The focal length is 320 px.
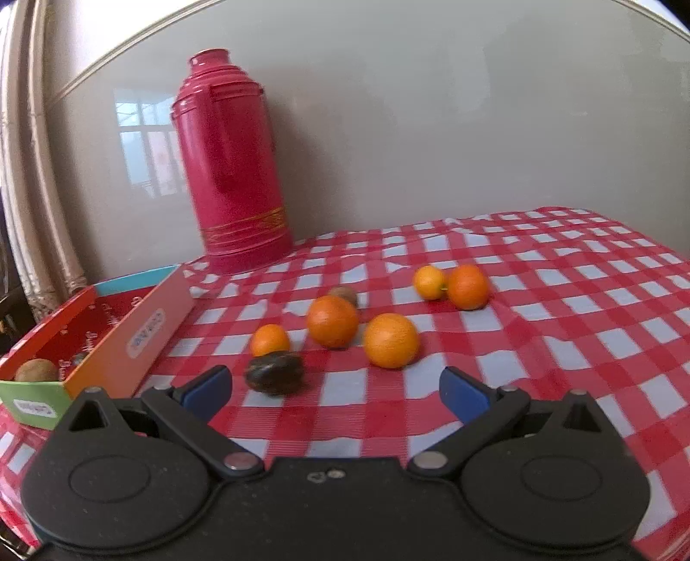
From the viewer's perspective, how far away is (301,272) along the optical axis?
1.368 ft

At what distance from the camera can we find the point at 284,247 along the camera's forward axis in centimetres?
48.8

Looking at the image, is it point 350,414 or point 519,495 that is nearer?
point 519,495

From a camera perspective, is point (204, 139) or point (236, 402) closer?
point (236, 402)

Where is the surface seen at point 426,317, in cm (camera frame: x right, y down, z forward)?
(7.5, 2.0, 26.2)

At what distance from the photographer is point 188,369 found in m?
0.256

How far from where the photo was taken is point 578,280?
0.261m

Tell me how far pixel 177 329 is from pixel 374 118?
44.5cm

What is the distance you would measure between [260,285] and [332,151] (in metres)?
0.278

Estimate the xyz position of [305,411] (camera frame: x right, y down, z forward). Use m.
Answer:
(-0.020, 0.074, 0.193)

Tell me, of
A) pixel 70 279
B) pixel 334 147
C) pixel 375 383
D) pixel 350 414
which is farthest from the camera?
pixel 70 279

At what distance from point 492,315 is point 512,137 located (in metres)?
0.416

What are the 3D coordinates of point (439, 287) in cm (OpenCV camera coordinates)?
(9.1, -0.5, 27.5)

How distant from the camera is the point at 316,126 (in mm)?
503

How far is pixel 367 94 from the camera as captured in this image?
470 mm

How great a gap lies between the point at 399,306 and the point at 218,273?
30.3cm

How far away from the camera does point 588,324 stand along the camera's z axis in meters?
0.199

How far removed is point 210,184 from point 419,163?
1.126ft

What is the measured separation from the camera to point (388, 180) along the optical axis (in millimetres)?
530

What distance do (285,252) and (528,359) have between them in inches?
15.11

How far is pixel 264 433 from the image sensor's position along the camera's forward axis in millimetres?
179

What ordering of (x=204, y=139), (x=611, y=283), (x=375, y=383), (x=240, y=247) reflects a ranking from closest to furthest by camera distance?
(x=375, y=383)
(x=611, y=283)
(x=204, y=139)
(x=240, y=247)
